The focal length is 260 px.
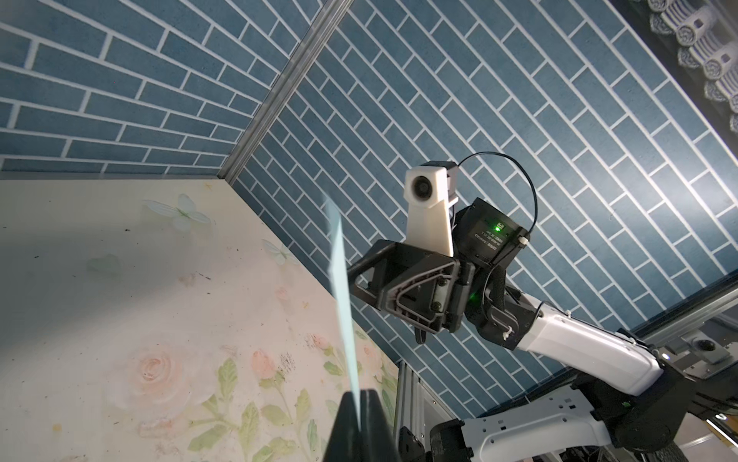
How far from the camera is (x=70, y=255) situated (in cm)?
32.9

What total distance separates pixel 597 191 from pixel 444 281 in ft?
1.89

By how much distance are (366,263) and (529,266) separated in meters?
0.55

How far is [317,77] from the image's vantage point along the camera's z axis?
629 millimetres

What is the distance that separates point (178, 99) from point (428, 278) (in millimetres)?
534

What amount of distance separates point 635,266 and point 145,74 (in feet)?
3.29

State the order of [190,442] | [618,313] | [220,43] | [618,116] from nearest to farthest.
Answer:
[190,442] < [220,43] < [618,116] < [618,313]

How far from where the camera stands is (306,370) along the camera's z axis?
1.588ft

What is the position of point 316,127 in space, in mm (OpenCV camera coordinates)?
(-112, -285, 657)

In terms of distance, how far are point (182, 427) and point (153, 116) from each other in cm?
46.6

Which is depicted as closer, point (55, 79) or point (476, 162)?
point (55, 79)

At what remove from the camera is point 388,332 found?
0.74 meters

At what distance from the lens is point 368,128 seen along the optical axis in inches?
24.86

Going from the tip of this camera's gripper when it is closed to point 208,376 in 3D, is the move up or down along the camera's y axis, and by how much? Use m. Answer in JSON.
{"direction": "down", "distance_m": 0.115}

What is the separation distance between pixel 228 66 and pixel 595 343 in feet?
2.35

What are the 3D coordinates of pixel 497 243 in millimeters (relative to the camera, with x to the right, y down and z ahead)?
(145, -4, 274)

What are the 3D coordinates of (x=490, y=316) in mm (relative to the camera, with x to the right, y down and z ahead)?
(145, 72, 288)

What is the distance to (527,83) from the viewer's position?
0.54 meters

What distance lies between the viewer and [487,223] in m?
0.28

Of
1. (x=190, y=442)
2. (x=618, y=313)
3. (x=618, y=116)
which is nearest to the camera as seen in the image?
(x=190, y=442)

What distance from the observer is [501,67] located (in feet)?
1.79

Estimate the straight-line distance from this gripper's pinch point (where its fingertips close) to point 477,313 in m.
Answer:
0.24

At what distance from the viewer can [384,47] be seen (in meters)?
0.58

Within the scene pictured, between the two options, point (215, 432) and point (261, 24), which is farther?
point (261, 24)

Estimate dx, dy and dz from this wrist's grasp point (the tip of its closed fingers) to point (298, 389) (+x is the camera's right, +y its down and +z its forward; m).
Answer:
(-0.106, 0.177, 0.349)

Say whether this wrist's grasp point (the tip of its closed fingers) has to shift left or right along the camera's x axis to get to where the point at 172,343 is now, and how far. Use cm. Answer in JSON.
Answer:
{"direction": "left", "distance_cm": 25.4}

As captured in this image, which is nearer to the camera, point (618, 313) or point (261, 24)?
point (261, 24)
